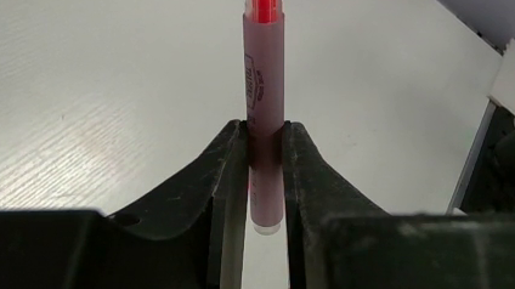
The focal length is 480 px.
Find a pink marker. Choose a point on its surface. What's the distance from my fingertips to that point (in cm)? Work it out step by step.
Where the fingertips would meet: pixel (265, 130), depth ≈ 14.9 cm
Pink marker: pixel (262, 20), depth ≈ 11.8 cm
Ahead = object depth − fingertip depth = 11.8 − 14.9 = -3.1 cm
Right of the fingertips ≈ 0.1 cm
Down from the fingertips ≈ -3.1 cm
Total distance = √(ahead² + right² + down²) = √((-3.1)² + 0.1² + (-3.1)²) = 4.4 cm
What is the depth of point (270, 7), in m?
0.117
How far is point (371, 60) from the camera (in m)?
0.526
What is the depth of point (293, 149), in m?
0.114
